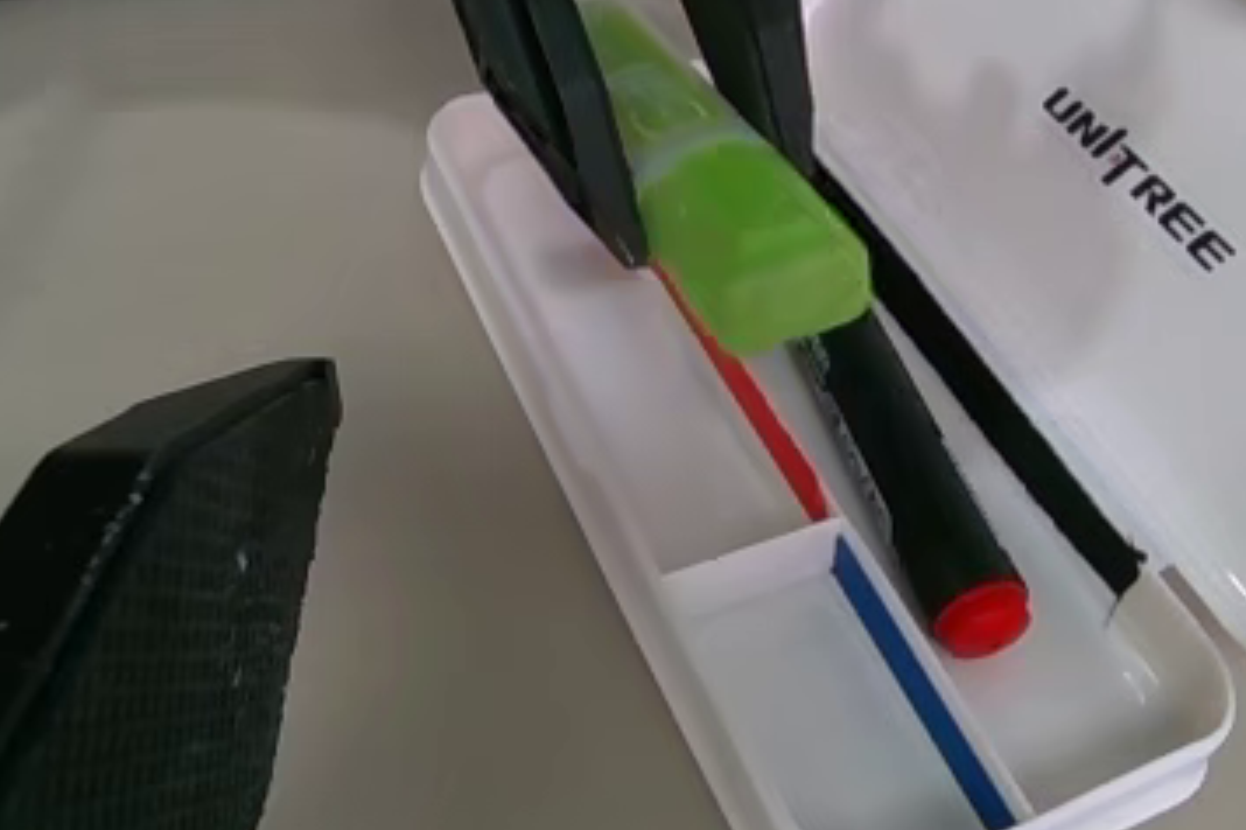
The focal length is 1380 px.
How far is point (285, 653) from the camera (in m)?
0.091
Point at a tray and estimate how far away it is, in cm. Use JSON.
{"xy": [981, 824], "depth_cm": 20.7}
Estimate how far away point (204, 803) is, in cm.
7.5
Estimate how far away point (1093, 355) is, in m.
0.251
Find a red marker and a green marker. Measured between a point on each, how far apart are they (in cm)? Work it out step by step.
Red marker: pixel (918, 502), depth: about 23.3 cm
Green marker: pixel (726, 194), depth: about 21.3 cm
Difference across the image: about 6.1 cm
Depth difference = 23.3 - 21.3 = 2.0 cm
Total distance = sqrt(difference across the image^2 + depth difference^2) = sqrt(6.1^2 + 2.0^2) = 6.4 cm
